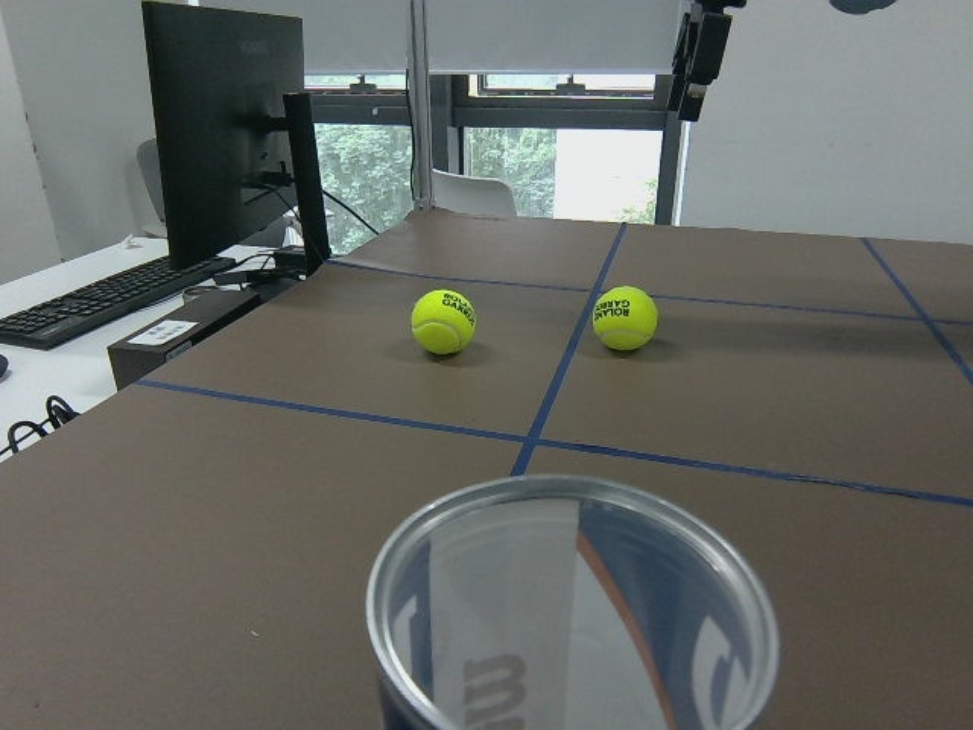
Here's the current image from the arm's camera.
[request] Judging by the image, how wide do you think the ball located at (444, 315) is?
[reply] 2.6 in
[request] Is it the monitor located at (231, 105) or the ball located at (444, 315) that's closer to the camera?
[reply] The ball
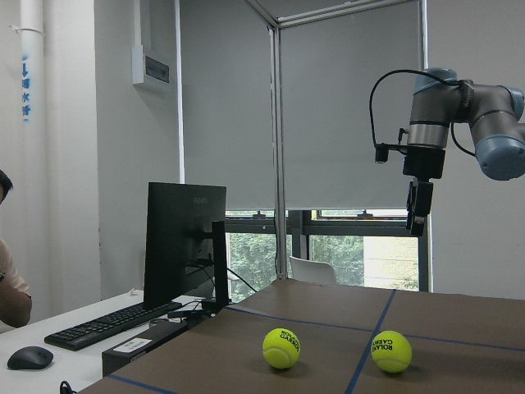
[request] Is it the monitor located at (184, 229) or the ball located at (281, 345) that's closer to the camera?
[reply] The ball
